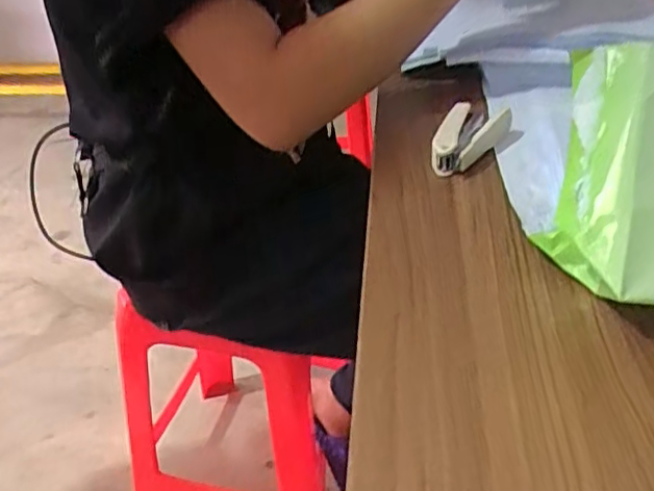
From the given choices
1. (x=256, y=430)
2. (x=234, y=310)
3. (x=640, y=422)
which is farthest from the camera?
(x=256, y=430)

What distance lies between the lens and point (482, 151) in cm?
50.3

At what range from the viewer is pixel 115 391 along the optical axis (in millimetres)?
1298

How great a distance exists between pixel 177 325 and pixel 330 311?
0.177 meters

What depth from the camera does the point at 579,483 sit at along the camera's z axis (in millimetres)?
262

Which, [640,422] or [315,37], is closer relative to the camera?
[640,422]

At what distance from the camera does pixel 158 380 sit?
1.509 m

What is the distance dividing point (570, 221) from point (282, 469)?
2.605ft

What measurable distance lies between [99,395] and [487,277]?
109.8cm

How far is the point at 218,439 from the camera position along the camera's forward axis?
1258mm

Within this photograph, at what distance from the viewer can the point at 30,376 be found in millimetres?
1379

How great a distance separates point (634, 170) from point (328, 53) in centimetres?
34.4

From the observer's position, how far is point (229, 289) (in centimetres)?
71.9

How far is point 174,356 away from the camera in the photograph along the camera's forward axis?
148.5cm

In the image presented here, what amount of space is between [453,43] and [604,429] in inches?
18.05

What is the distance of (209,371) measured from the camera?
4.411 ft

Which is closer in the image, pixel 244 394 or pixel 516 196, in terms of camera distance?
pixel 516 196

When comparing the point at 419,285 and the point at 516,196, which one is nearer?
the point at 419,285

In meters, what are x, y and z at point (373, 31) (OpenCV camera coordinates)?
(0.043, -0.196, 0.613)

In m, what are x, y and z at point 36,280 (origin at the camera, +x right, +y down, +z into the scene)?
(-0.703, 0.085, 1.619)

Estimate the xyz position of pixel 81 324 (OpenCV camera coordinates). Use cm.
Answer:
(-56.5, 18.1, 153.8)

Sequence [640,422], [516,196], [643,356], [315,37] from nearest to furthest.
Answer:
[640,422]
[643,356]
[516,196]
[315,37]

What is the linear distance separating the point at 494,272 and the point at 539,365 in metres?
0.076
